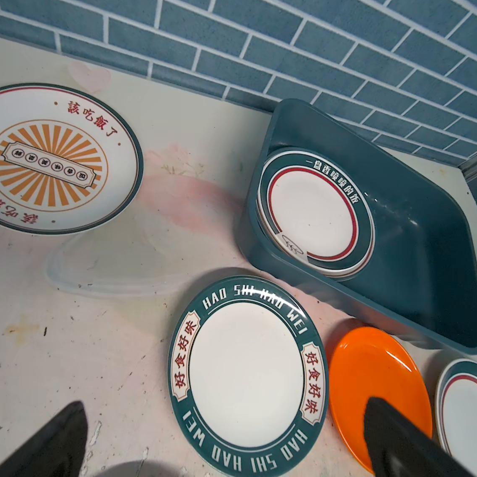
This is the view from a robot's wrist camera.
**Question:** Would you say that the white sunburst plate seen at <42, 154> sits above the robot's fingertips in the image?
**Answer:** Yes.

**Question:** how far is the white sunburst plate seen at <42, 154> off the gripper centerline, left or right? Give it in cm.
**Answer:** My estimate is 19.5 centimeters left.

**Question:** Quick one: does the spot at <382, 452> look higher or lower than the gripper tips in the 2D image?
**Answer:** In the 2D image, the spot at <382, 452> appears lower than the gripper tips.

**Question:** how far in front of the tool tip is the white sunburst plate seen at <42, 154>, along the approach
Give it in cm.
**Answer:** Looks like 26.3 centimeters.

